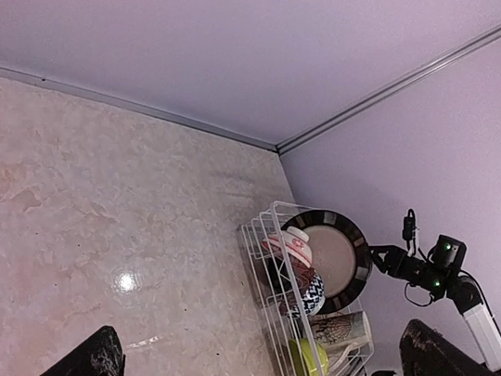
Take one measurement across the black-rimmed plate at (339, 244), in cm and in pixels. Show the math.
True size: about 21.1 cm
Edges: (313, 210), (353, 301)
Size in pixels = sqrt((353 - 313)^2 + (301 - 210)^2) = 99 px
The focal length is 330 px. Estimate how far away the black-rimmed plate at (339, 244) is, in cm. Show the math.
Depth = focal length * true size / size in pixels = 330 * 21.1 / 99 = 70.3 cm
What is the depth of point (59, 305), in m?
0.33
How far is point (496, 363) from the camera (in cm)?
48.6
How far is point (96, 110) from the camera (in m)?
0.51
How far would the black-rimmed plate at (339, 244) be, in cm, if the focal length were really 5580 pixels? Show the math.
Depth = focal length * true size / size in pixels = 5580 * 21.1 / 99 = 1189.3 cm
